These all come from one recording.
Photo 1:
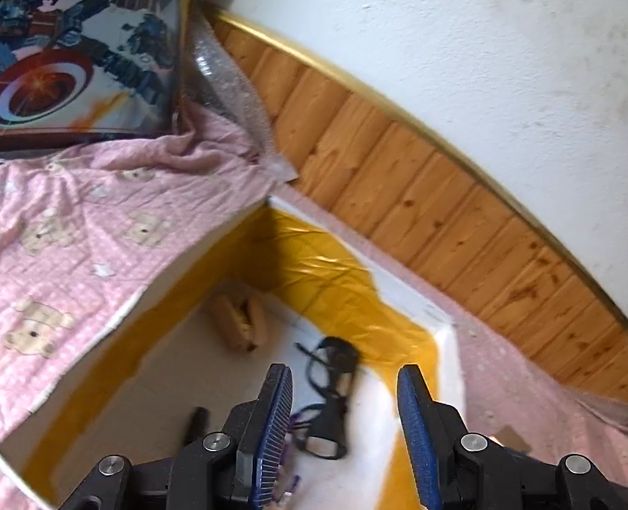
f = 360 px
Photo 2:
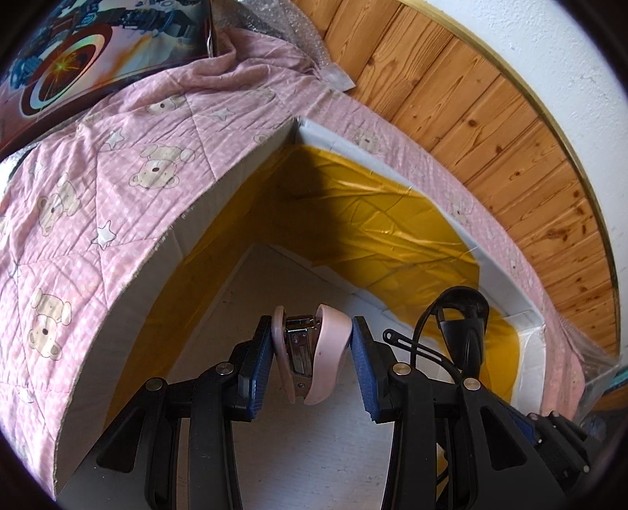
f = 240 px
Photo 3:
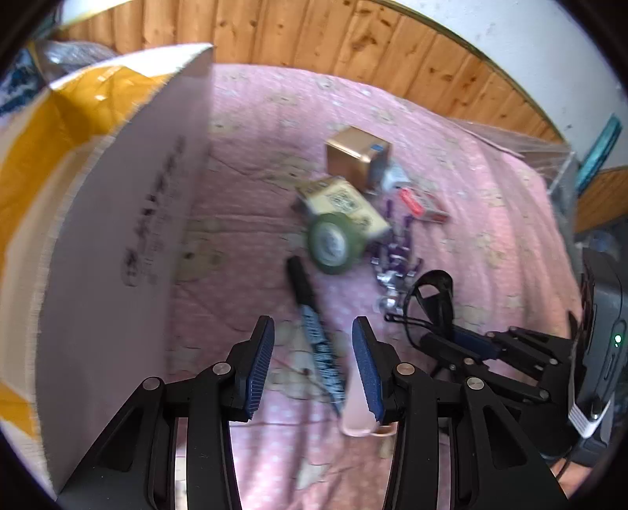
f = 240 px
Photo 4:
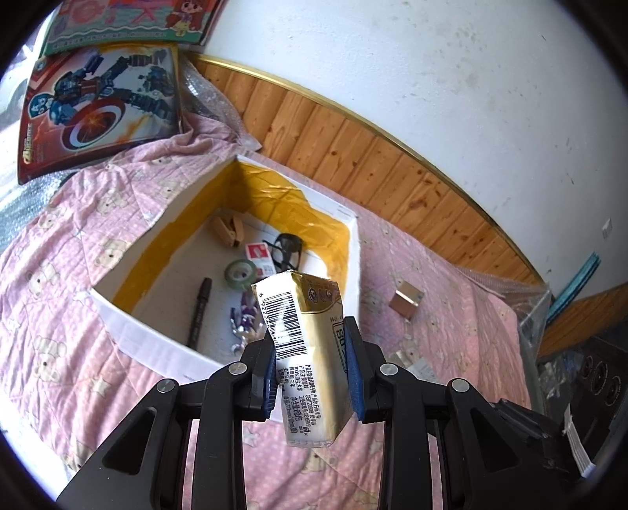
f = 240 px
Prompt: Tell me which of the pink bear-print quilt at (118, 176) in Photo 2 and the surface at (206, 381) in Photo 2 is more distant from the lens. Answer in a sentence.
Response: That would be the pink bear-print quilt at (118, 176) in Photo 2.

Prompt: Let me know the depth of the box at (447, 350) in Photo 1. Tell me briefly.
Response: 31.0 centimetres from the camera.

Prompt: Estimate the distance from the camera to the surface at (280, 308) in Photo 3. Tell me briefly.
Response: Somewhere near 17.2 centimetres.

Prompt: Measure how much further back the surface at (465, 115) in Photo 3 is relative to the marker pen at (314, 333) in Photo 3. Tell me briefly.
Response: Looks like 29.8 centimetres.

